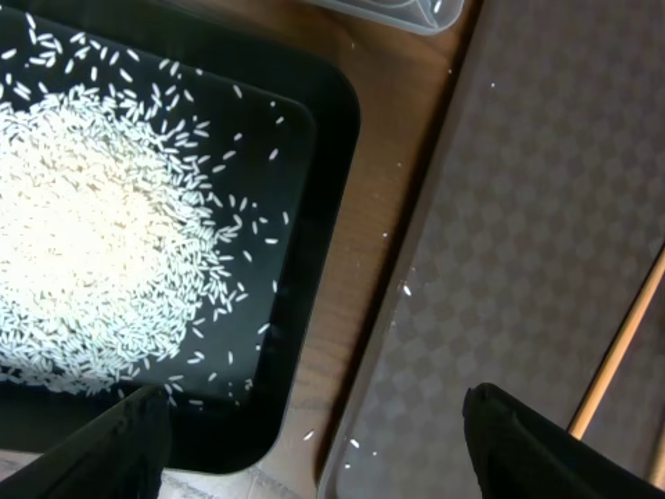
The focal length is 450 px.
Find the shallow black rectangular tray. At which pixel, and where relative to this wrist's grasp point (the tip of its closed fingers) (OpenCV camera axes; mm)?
(311, 153), offset (-6, -83, 136)

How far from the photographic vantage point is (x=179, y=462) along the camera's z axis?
0.640 ft

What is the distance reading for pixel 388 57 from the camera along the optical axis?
24.0 cm

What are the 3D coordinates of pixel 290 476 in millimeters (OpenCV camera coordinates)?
(-24, 127, 250)

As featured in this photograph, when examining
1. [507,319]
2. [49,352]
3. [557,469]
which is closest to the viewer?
[557,469]

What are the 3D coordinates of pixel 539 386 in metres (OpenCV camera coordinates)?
(0.129, 0.085, 0.284)

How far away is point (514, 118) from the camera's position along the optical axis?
260 millimetres

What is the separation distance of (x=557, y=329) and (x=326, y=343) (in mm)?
147

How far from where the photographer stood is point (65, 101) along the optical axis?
19.9 cm

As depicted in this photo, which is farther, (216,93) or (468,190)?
(468,190)

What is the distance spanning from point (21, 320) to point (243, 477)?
13.8cm

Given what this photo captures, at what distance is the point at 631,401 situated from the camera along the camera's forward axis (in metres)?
0.305

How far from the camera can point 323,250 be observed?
0.210m

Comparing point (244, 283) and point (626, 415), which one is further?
point (626, 415)

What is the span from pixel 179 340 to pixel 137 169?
86mm

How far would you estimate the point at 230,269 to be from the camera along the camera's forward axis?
8.92 inches

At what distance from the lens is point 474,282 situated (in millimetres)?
264

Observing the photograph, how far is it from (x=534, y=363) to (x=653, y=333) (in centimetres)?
9.2
